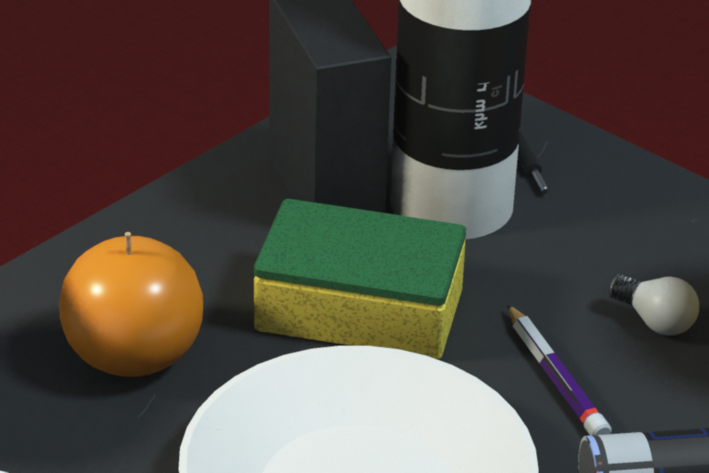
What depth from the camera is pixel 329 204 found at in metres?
0.970

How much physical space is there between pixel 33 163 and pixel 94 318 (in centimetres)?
148.1

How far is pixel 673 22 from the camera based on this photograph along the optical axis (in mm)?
2605

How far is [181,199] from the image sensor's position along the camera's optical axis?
1.002 m

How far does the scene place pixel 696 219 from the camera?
99.8 centimetres

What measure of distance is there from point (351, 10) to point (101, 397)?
22.1cm

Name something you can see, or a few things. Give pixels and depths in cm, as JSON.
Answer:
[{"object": "sponge", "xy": [359, 278], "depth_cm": 89.3}, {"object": "bulb", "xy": [659, 302], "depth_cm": 91.0}]

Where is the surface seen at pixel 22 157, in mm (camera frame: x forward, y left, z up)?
(2325, 375, 90)

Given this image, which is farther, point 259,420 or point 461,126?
point 461,126

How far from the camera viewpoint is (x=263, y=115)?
7.895ft

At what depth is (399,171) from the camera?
38.46 inches

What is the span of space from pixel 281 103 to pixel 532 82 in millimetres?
1514

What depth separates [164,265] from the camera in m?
0.869

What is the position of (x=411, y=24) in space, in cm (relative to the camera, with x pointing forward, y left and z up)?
(92.5, -2.6, 9.5)

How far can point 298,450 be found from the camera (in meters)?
0.851

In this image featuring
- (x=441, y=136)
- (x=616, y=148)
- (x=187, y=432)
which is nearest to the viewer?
(x=187, y=432)

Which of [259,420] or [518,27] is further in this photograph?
[518,27]

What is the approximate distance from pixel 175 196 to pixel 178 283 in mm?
141
